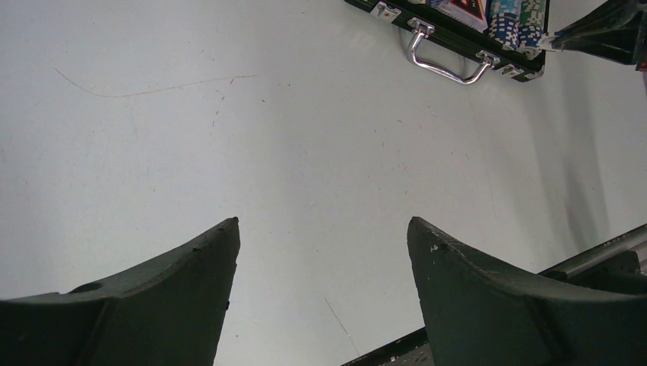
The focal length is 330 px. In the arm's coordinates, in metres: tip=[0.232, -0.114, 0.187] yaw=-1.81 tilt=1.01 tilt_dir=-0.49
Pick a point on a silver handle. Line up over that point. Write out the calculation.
Silver handle: pixel (423, 28)
Where the gripper would land: (255, 220)
Offset right in the picture ≈ 0.180 m
Offset up in the picture ≈ 0.216 m
Picture right, in the arm's axes = (cos(yaw), sin(yaw)) = (cos(-1.81), sin(-1.81)) = (-0.237, -0.972)
Picture up, in the arm's axes = (-sin(yaw), cos(yaw)) = (0.972, -0.237)
Move = offset right × picture right + offset up × picture up = 0.180 × (-0.237, -0.972) + 0.216 × (0.972, -0.237) = (0.167, -0.226) m
Target = tip + move = (0.232, -0.114) + (0.167, -0.226) = (0.399, -0.340) m
Length of the move = √(0.167² + (-0.226)²) = 0.281 m
Lined up before moving (within 0.02 m)? 0.281 ≥ 0.02, so no
